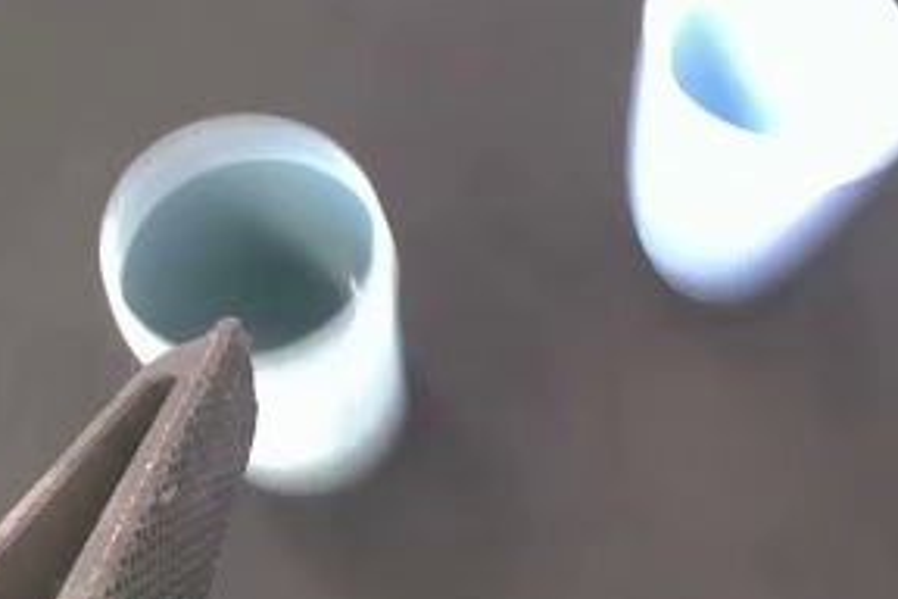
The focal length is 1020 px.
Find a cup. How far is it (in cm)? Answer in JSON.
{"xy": [247, 238], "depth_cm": 30.3}
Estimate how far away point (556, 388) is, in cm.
35.8
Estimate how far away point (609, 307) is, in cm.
37.1
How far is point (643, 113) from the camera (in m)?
0.311
